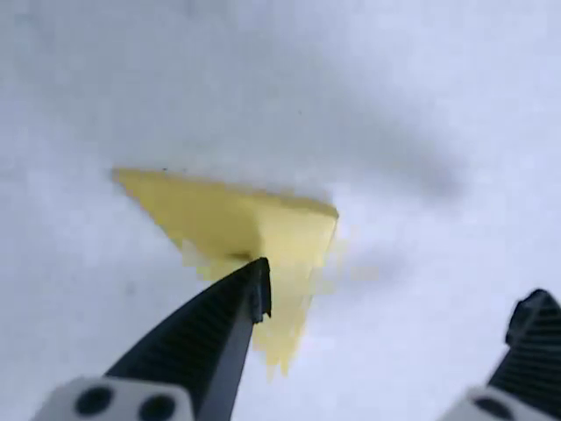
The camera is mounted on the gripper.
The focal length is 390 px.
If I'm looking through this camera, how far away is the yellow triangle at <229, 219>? 13.9 centimetres
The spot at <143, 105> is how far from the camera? 12.1 centimetres
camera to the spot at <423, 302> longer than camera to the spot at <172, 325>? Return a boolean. True
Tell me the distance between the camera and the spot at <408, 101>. 12.5 centimetres
